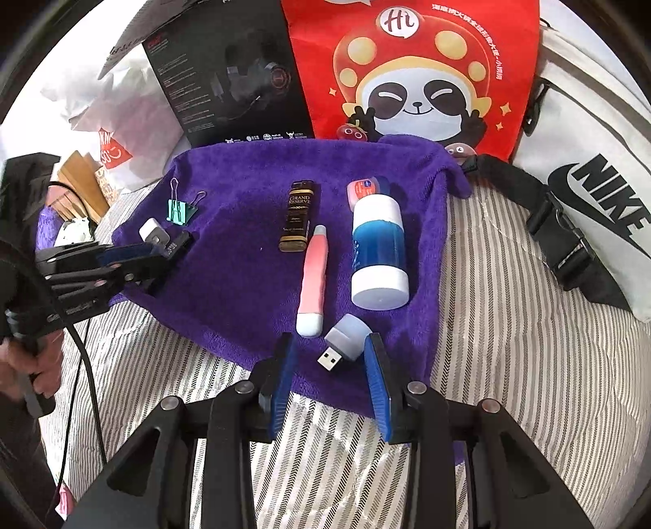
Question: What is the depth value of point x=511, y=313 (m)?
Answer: 0.150 m

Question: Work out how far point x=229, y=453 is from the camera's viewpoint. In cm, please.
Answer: 4.8 cm

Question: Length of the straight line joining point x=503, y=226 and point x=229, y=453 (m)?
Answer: 0.251 m

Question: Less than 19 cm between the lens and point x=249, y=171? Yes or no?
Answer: No

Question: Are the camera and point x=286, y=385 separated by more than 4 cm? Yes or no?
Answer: Yes

